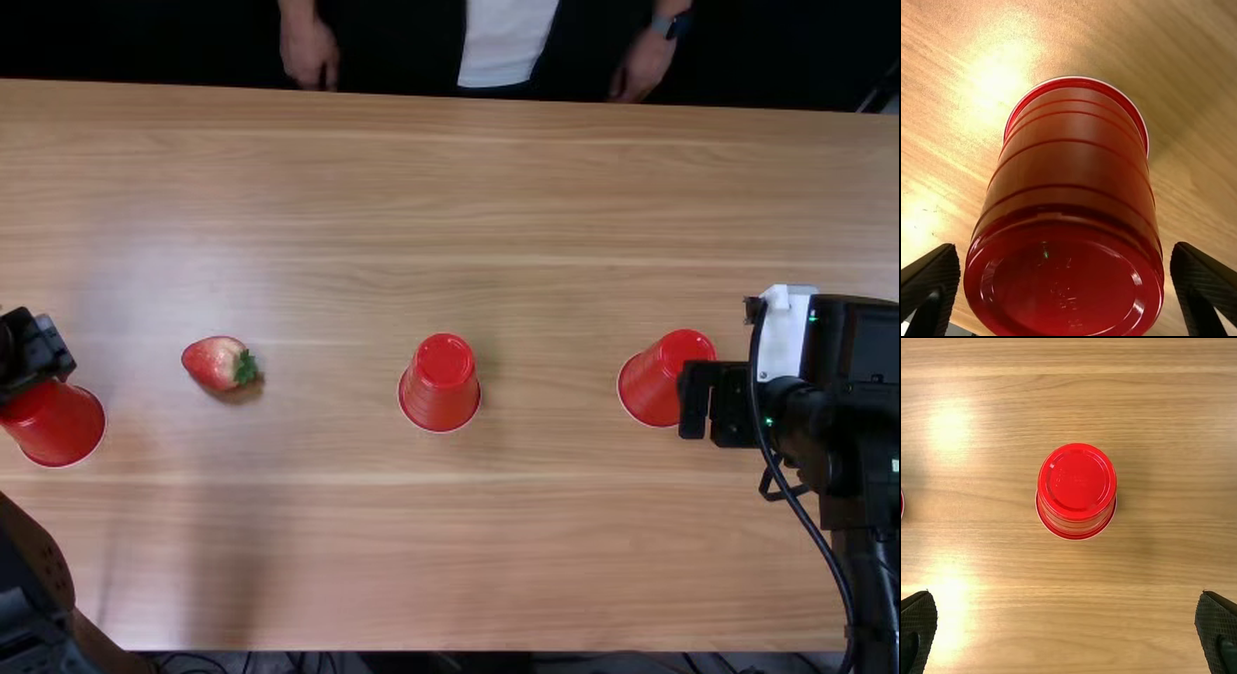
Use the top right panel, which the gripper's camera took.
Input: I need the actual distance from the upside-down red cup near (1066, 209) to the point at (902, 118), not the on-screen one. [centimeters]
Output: About 15.6 centimeters, straight-line.
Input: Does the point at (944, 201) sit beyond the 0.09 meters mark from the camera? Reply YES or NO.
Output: YES
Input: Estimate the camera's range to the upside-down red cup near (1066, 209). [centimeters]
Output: 7.6 centimeters, roughly.
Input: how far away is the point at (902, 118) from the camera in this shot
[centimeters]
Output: It's 17.8 centimeters away.
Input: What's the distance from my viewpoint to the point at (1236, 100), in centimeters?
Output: I'd estimate 15.9 centimeters.
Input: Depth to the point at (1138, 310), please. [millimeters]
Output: Somewhere near 86 millimeters.
